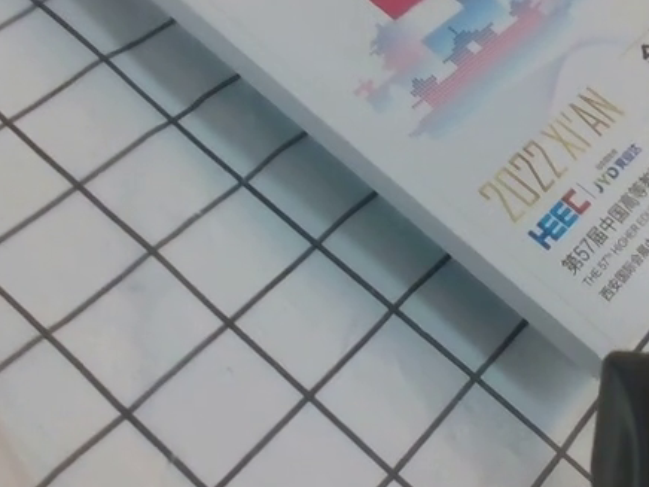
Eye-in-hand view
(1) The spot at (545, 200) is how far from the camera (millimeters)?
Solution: About 339 millimetres
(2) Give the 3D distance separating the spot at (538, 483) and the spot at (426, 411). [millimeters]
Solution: About 46 millimetres
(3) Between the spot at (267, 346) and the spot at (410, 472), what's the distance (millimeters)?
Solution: About 67 millimetres
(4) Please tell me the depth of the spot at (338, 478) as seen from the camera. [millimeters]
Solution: About 305 millimetres
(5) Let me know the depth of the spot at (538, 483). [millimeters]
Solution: About 313 millimetres
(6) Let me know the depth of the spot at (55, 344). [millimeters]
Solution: About 314 millimetres
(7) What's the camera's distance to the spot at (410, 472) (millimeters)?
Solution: About 309 millimetres
